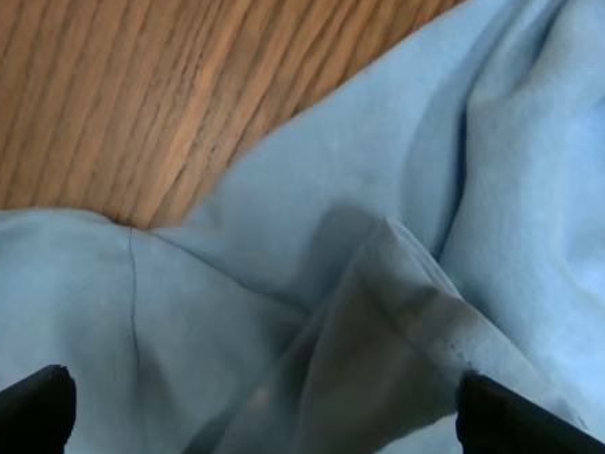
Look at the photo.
**Question:** How far from the camera would you say the spot at (x=250, y=239) is? In centimetres, please. Leave out the unit.
**Answer:** 14.8

**Question:** Would you say the spot at (x=552, y=445) or the spot at (x=327, y=192) is farther from the camera?
**Answer:** spot at (x=327, y=192)

**Question:** I'd like the distance from the camera to the spot at (x=532, y=96). In centimetres, please. Leave out the unit.
**Answer:** 13.0

